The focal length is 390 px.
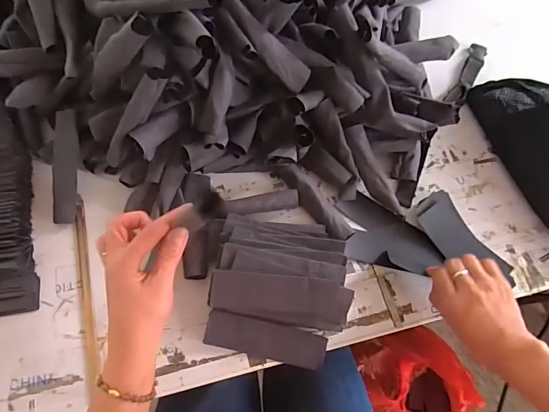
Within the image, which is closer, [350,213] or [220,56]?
[220,56]

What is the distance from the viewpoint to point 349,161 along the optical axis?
1.832ft

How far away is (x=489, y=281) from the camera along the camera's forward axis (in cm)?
45.3

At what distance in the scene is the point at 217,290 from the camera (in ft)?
1.473

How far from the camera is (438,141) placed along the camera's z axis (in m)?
0.629

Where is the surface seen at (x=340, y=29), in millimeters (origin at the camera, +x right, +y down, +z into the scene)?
(79, -217, 507)

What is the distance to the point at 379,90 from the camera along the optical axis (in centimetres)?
51.9

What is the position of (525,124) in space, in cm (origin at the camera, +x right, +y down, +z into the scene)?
(36.7, -11.7, 61.0)

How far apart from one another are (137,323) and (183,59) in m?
0.304

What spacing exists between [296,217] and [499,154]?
13.75 inches

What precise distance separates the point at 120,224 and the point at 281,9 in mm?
301

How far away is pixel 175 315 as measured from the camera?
488mm

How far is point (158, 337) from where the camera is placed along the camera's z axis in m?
0.347

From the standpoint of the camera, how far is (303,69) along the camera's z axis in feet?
1.666

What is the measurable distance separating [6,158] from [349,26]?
0.468 m

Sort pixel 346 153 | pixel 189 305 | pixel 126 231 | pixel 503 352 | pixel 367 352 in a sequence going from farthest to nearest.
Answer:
pixel 367 352 > pixel 346 153 > pixel 189 305 > pixel 503 352 > pixel 126 231

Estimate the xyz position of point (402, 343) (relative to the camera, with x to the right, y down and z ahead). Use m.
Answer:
(0.328, 0.359, 1.012)

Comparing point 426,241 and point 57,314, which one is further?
point 426,241

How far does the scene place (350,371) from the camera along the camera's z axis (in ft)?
1.880

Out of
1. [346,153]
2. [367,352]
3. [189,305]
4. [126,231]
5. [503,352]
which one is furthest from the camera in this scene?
[367,352]

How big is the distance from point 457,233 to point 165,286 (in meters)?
0.420

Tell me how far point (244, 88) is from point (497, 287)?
39.4cm

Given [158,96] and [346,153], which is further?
[346,153]
